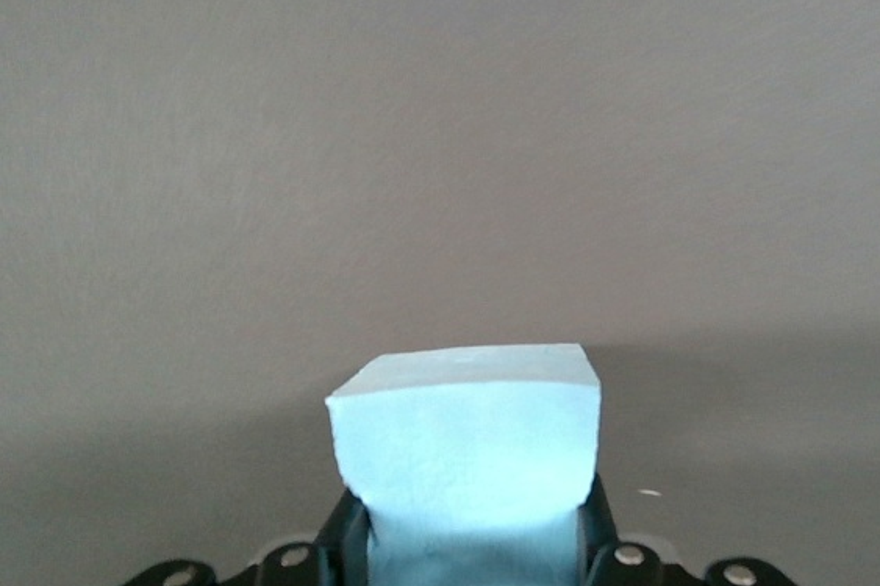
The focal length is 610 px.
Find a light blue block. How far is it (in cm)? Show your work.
Position in the image: (466, 446)
Endpoints: (362, 498), (589, 487)
Size in the image = √((589 − 362)² + (498 − 487)²) = 227 px
True size ≈ 5.3 cm
Depth = focal length × true size ÷ size in the image = 610 × 5.3 ÷ 227 = 14.2 cm
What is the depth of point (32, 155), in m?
0.21
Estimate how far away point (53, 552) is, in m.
0.22
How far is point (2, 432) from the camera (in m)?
0.22
